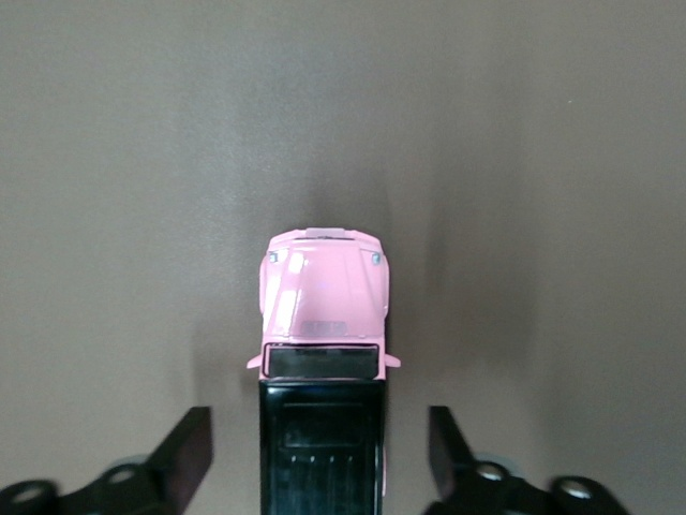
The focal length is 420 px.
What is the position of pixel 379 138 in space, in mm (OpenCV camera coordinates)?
(15, -53, 180)

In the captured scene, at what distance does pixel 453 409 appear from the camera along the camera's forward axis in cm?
19.1

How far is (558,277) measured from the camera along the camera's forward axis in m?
0.188

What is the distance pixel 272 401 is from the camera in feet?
0.457

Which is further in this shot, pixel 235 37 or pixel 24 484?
pixel 235 37

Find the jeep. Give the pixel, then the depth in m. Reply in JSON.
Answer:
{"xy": [324, 323], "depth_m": 0.153}

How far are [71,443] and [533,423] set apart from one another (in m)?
0.211

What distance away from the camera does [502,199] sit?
0.605 feet

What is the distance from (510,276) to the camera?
7.37 inches

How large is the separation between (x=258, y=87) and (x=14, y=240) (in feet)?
0.407

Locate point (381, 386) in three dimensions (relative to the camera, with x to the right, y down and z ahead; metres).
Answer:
(0.012, 0.043, 0.142)

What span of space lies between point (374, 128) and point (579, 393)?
15.4 cm

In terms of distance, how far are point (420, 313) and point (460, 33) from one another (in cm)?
12.3

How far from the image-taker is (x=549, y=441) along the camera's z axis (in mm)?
194

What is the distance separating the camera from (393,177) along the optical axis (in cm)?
18.2

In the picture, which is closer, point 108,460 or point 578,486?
point 578,486

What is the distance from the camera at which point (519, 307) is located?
188mm
